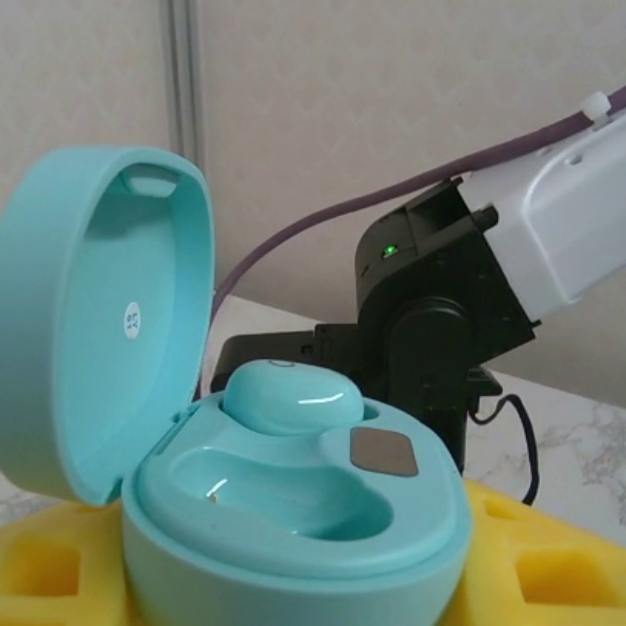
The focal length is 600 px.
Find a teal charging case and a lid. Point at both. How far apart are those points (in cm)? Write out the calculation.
Teal charging case: at (293, 558), depth: about 5.3 cm
Lid: at (91, 319), depth: about 7.4 cm
Gap in the image plane: about 3.3 cm
Depth gap = 7.4 - 5.3 = 2.1 cm
Distance = sqrt(gap in the image plane^2 + depth gap^2) = sqrt(3.3^2 + 2.1^2) = 3.9 cm
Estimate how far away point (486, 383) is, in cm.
26.3
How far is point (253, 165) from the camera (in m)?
0.82
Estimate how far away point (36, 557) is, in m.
0.07
